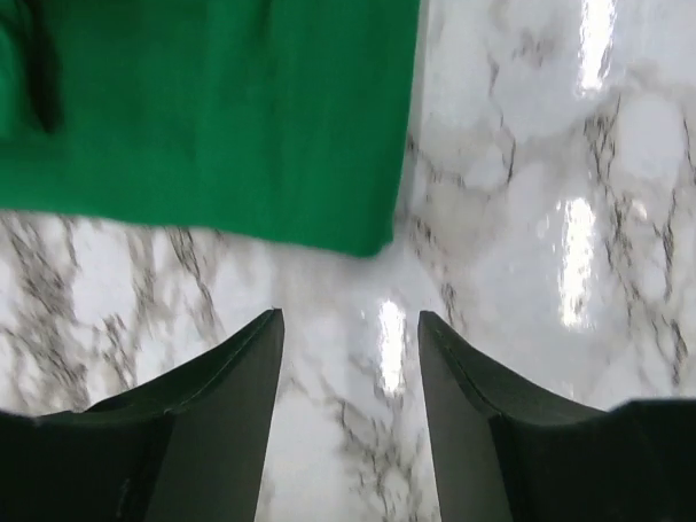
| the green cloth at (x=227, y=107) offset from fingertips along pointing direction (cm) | 11 |
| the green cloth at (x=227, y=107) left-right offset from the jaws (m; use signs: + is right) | -0.06 |
